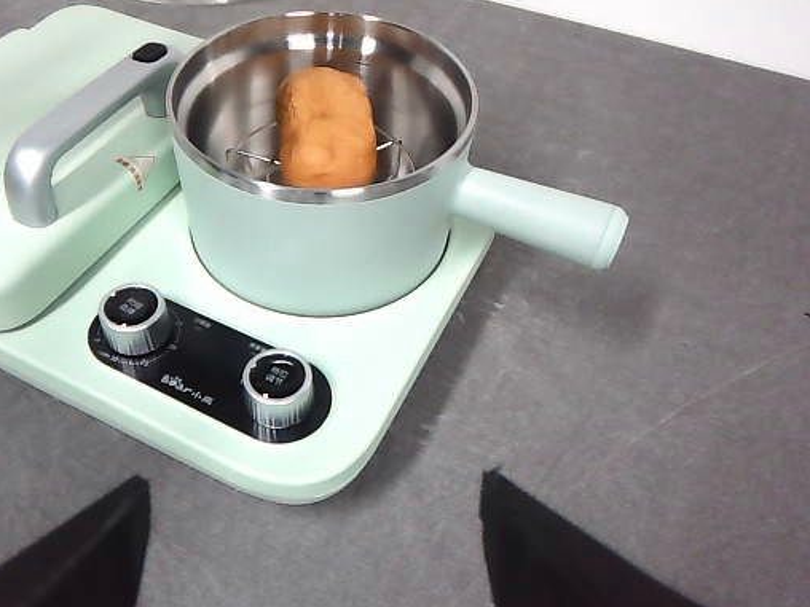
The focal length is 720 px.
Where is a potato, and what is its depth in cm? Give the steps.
Position in the image: (327, 125)
Opposite edges: (279, 127), (375, 127)
Apparent size = 375 − 279 = 96 px
Real size ≈ 5.0 cm
Depth = focal length × real size ÷ apparent size = 720 × 5.0 ÷ 96 = 37.5 cm
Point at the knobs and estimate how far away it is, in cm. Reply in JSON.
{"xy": [276, 391], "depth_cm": 33.2}
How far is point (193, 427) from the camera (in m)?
0.34
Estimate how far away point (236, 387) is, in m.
0.35
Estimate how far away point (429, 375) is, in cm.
42.9
